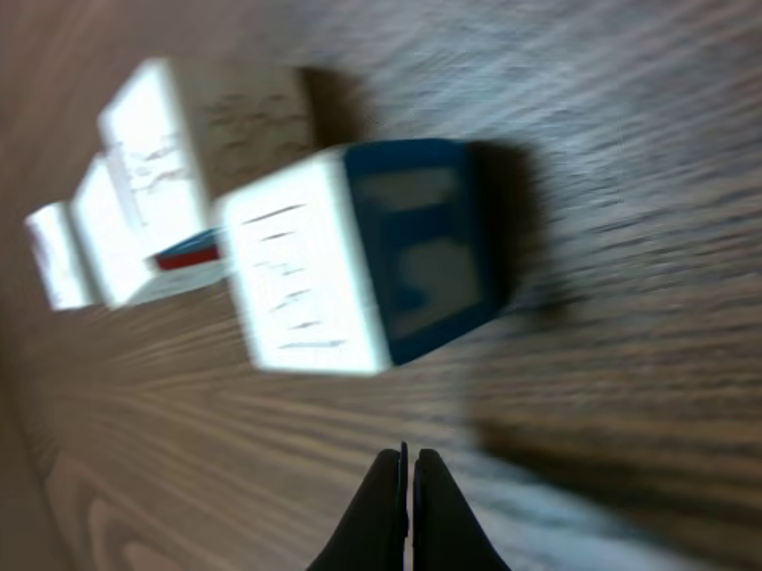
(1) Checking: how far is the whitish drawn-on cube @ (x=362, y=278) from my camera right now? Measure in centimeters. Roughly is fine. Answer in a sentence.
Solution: The distance between the lens and the whitish drawn-on cube @ (x=362, y=278) is 7 cm.
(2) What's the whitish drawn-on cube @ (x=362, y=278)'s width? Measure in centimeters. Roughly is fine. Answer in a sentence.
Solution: To fit around the whitish drawn-on cube @ (x=362, y=278), the fingers should spread 3 cm.
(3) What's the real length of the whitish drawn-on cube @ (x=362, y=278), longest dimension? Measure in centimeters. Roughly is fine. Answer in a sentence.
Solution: Lengthwise, the whitish drawn-on cube @ (x=362, y=278) comes in at around 4 cm.
